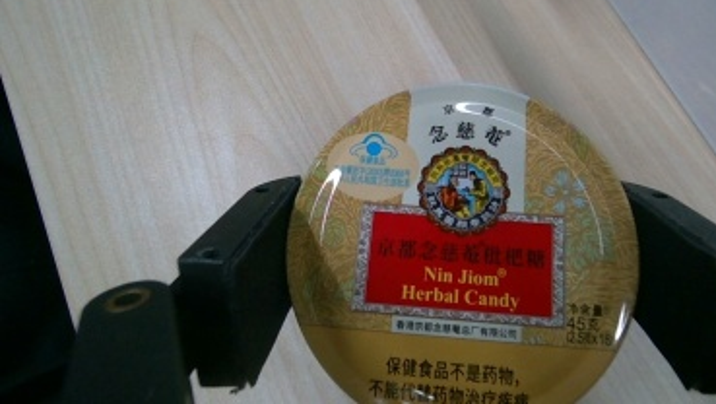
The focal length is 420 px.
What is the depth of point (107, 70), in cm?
15.0
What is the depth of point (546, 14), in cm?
15.4
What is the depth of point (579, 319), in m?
0.074
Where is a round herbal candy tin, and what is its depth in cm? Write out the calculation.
Position in the image: (464, 239)
Endpoints: (290, 243), (635, 243)
Size in the image = 635 - 290 = 345 px
Physical size ≈ 6.4 cm
Distance = focal length * physical size / size in the image = 420 * 6.4 / 345 = 7.8 cm
